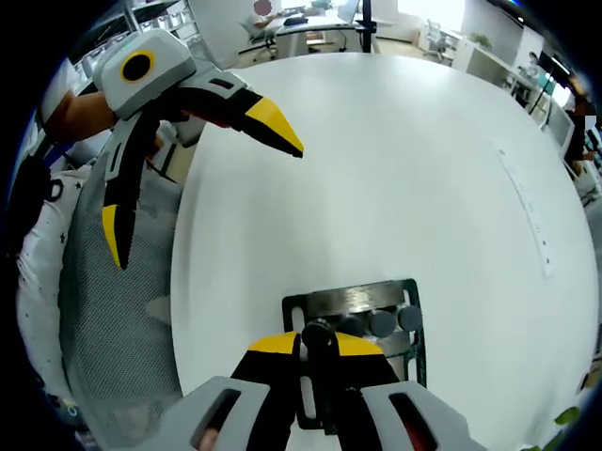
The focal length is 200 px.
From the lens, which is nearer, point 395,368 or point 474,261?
point 395,368

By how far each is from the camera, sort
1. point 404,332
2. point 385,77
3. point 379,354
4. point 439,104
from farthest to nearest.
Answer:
point 385,77, point 439,104, point 404,332, point 379,354

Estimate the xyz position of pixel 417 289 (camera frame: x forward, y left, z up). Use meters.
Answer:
(0.179, -0.108, -0.052)

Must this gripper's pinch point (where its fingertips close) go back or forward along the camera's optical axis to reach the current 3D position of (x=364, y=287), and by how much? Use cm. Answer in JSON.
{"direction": "forward", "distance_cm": 2.6}

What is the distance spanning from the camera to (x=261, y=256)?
0.215 m

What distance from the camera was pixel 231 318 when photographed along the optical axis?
19.4cm

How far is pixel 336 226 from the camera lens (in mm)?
218

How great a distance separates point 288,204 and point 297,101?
232 mm

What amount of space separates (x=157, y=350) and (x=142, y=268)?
0.118 m

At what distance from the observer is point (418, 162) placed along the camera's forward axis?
0.239 meters

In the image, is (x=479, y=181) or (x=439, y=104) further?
(x=439, y=104)

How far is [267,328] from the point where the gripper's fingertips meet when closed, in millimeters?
84

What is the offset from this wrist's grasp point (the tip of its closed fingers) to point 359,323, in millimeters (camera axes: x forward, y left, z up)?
(1, -30, 4)

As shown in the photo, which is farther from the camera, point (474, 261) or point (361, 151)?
point (361, 151)

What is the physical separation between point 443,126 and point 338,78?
25.1 centimetres

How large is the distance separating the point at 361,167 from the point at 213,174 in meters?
0.217

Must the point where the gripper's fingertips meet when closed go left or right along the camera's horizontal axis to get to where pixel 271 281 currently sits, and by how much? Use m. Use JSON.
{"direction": "left", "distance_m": 0.046}

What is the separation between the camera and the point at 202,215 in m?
0.243

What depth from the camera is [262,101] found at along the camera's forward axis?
109mm

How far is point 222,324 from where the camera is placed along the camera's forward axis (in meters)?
0.192

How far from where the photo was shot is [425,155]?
24.3 centimetres

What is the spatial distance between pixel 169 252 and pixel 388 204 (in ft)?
1.011

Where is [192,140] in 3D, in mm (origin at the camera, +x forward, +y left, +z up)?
(821, 622, 520)

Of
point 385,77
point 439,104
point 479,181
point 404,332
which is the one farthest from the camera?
point 385,77

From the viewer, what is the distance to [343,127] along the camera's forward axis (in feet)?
0.897

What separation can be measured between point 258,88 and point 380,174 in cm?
35.9

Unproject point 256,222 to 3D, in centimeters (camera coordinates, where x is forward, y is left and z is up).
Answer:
(23.0, 6.5, 2.0)
